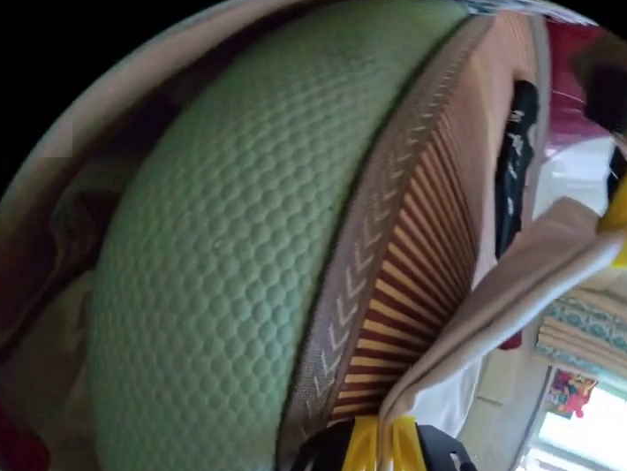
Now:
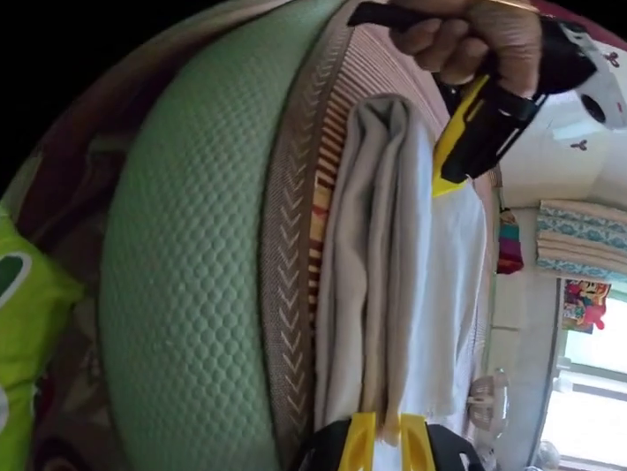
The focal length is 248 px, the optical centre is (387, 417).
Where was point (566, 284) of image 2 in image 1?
[556, 372]
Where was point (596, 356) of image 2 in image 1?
[568, 440]
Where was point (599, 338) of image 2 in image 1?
[575, 425]
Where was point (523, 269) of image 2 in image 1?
[520, 348]
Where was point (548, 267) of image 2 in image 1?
[545, 353]
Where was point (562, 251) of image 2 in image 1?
[563, 341]
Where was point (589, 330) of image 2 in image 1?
[568, 415]
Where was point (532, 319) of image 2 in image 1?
[516, 397]
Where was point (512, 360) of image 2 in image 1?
[487, 430]
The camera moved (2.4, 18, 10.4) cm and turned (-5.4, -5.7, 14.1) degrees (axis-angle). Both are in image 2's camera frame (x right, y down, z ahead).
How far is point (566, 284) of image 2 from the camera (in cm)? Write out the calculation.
Same point in image 1: (556, 372)
Lens distortion: too large to triangulate
Depth ≈ 185.6 cm
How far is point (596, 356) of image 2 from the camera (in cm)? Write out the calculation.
Same point in image 1: (568, 440)
Lens distortion: too large to triangulate
Depth ≈ 212.3 cm
